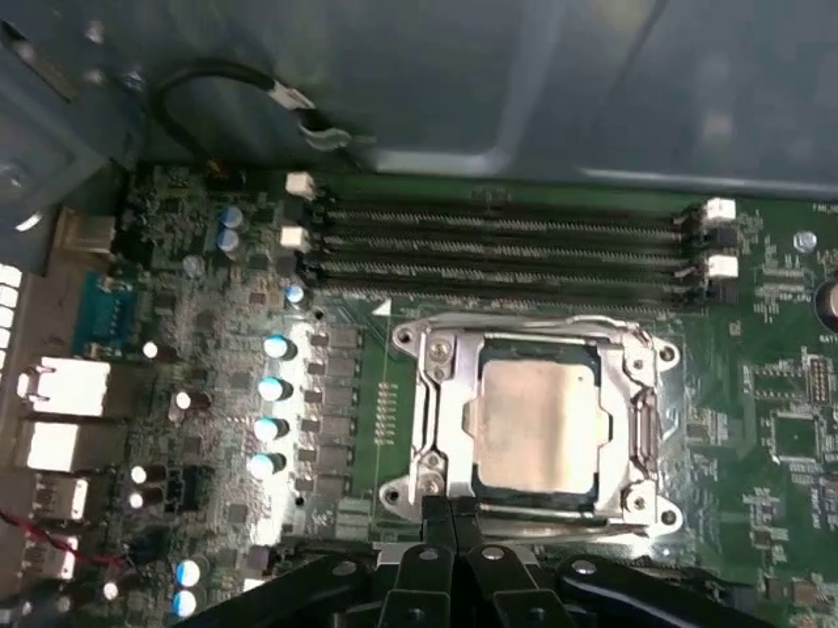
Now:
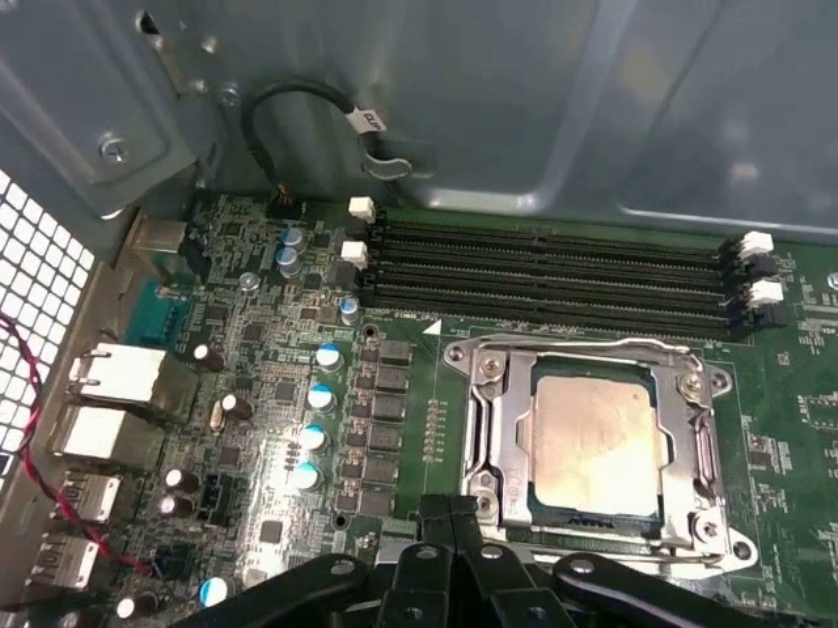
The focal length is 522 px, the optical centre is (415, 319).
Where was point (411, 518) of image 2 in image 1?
[365, 497]
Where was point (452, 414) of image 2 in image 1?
[402, 396]
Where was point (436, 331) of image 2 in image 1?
[386, 312]
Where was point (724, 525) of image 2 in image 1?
[654, 498]
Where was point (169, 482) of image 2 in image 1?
[134, 478]
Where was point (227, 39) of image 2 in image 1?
[113, 25]
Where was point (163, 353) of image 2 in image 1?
[107, 366]
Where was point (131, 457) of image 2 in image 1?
[94, 459]
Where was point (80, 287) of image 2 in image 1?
[12, 307]
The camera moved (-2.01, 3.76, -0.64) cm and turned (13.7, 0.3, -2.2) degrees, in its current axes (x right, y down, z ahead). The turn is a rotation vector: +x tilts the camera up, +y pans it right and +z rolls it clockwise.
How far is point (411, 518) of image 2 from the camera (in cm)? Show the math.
Same point in image 1: (365, 497)
Lens distortion: small
Corrected for the turn = (365, 497) rotated by (-13.7, -0.3, 2.2) degrees = (346, 650)
Disparity in y = 650 - 518 = 132 px
Pixels from centre = 650 - 319 = 331 px
Depth = (focal length * move down - pixels from centre * move ahead) / disparity = (522 * 3.76 - 331 * (-0.64)) / 132 = (1962.72 - (-211.84)) / 132 = 2174.56 / 132 = 16.5 cm
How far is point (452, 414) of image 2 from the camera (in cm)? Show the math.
Same point in image 1: (402, 396)
Lens distortion: small
Corrected for the turn = (402, 396) rotated by (-13.7, -0.3, 2.2) degrees = (393, 530)
Disparity in y = 530 - 414 = 116 px
Pixels from centre = 530 - 319 = 211 px
Depth = (focal length * move down - pixels from centre * move ahead) / disparity = (522 * 3.76 - 211 * (-0.64)) / 116 = (1962.72 - (-135.04)) / 116 = 2097.76 / 116 = 18.1 cm
